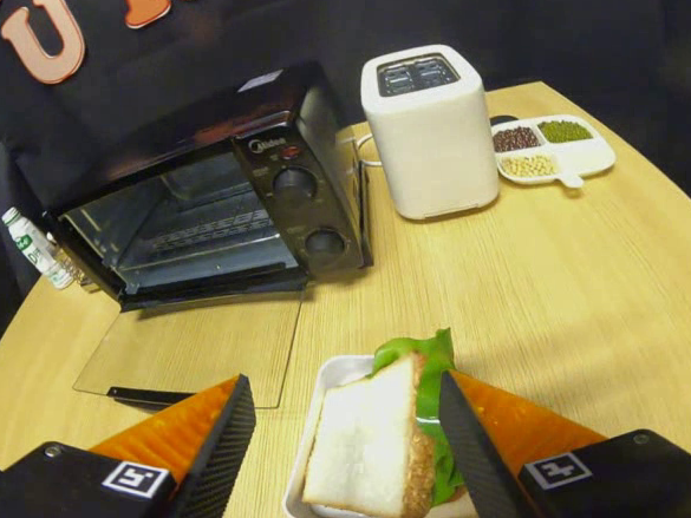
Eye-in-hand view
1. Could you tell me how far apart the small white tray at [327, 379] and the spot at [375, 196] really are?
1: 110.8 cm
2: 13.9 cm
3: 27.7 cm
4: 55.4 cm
3: 27.7 cm
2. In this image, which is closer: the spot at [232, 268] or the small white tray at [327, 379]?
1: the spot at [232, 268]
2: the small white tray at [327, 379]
2: the small white tray at [327, 379]
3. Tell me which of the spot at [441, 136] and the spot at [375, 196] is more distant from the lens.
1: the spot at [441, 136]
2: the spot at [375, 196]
2: the spot at [375, 196]
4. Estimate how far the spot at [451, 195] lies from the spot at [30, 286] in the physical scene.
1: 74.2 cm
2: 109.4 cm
2: 109.4 cm
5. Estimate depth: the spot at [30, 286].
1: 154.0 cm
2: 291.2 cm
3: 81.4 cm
3: 81.4 cm
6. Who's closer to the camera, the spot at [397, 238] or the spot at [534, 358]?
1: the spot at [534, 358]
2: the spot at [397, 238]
1: the spot at [534, 358]
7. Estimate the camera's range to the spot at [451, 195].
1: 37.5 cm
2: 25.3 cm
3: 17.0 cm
1: 37.5 cm
